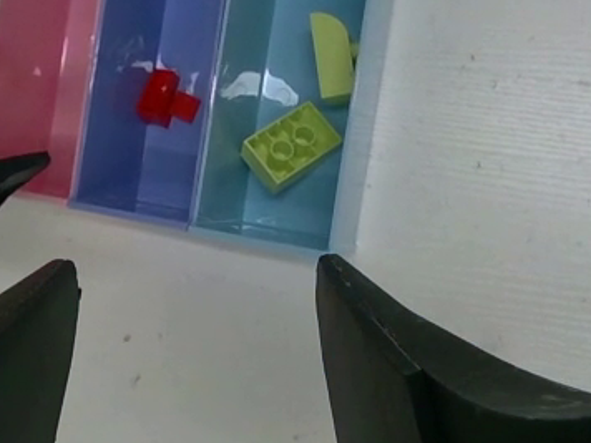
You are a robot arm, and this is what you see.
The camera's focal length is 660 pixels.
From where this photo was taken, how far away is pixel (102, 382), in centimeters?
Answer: About 43.0 centimeters.
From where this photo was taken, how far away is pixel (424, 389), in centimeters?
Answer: About 7.9 centimeters.
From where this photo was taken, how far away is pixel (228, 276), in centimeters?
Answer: About 40.7 centimeters.
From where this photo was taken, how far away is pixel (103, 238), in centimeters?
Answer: About 42.9 centimeters.
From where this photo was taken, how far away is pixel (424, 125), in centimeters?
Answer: About 37.6 centimeters.
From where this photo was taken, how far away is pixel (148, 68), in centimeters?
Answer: About 40.5 centimeters.
